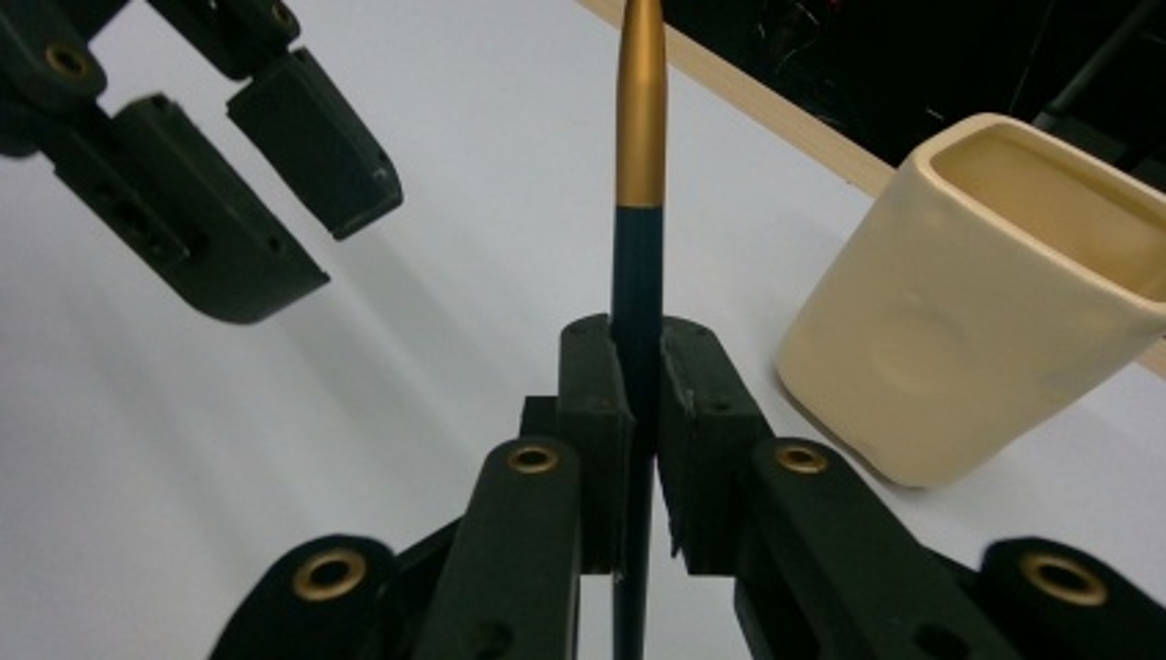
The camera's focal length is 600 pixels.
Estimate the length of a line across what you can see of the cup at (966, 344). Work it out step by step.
Actual span ≈ 13.2 cm
Edges: (878, 472), (1095, 160)
Span in the image = √((1095 - 878)² + (472 - 160)²) = 380 px
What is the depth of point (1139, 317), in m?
0.153
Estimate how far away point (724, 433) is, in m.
0.073
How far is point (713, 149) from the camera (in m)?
0.380
